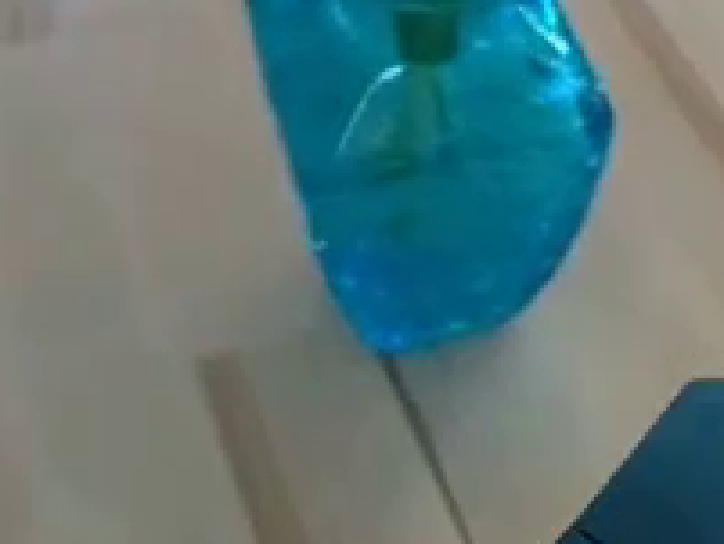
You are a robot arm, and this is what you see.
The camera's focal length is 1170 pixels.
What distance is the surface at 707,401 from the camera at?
roughly 9.4 cm
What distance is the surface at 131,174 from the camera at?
roughly 35.4 cm
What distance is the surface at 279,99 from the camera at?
roughly 26.8 cm
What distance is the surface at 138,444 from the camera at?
roughly 30.7 cm
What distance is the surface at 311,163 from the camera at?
roughly 26.6 cm
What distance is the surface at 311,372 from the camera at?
roughly 31.5 cm
